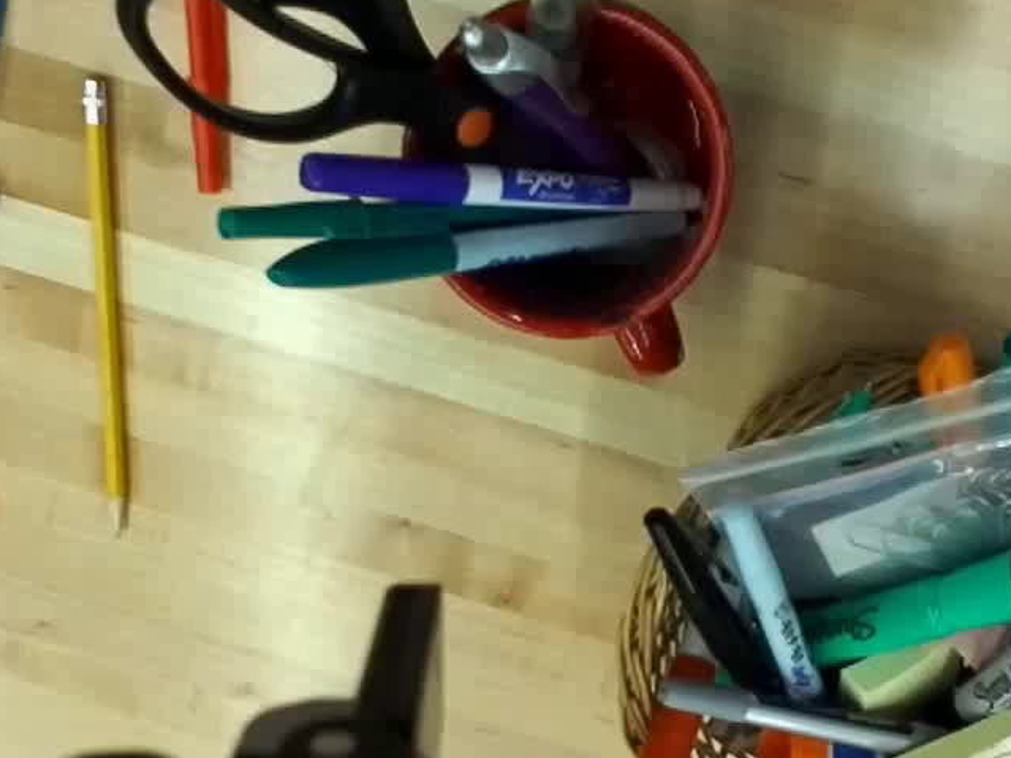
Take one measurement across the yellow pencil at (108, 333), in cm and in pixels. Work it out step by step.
True size ≈ 17.2 cm
Edges: (94, 78), (120, 531)
Size in pixels = √((120 − 94)² + (531 − 78)²) = 454 px
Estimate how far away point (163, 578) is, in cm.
47.7
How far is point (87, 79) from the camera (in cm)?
39.7
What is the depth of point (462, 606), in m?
0.462
